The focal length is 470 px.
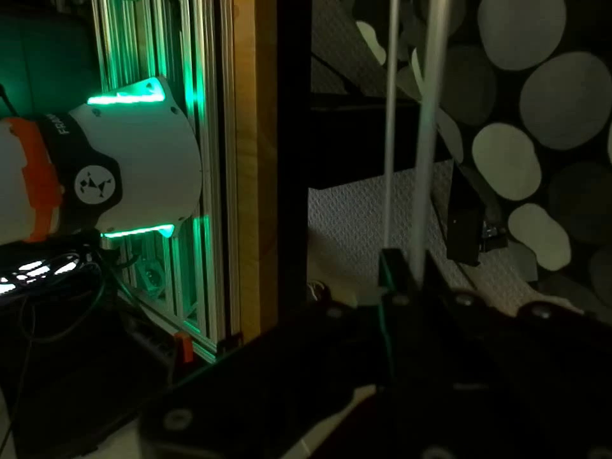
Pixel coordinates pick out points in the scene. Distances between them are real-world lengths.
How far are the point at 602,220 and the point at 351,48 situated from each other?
1.06 metres

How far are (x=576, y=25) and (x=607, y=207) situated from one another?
0.11 meters

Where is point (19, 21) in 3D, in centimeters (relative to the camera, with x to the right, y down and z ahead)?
(-34.5, -25.1, 57.6)

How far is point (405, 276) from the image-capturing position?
0.472 feet

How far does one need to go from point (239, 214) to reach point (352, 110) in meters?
0.22

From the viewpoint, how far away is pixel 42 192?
16.76 inches

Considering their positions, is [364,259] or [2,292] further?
[364,259]

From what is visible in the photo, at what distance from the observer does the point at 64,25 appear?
2.027 ft

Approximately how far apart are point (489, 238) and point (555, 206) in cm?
82.9

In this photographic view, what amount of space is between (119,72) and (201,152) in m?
0.20

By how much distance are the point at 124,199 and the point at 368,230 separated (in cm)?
102.1

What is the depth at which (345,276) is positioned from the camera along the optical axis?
1.54 m

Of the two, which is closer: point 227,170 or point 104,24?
point 227,170

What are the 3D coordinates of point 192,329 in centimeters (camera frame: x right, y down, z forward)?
(-15.0, 13.2, 62.2)

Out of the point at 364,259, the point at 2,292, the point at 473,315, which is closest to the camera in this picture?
the point at 473,315

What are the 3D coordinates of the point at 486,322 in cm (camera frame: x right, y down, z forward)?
(4.5, 2.3, 11.5)

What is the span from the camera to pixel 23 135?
0.43m

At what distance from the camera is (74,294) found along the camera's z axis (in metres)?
0.75

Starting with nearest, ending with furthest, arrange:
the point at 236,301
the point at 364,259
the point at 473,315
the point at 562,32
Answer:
the point at 473,315, the point at 562,32, the point at 236,301, the point at 364,259

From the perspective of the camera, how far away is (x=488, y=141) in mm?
327

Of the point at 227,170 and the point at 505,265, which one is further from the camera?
the point at 505,265

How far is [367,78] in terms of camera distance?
4.054 ft

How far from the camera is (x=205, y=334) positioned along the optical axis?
60.3cm
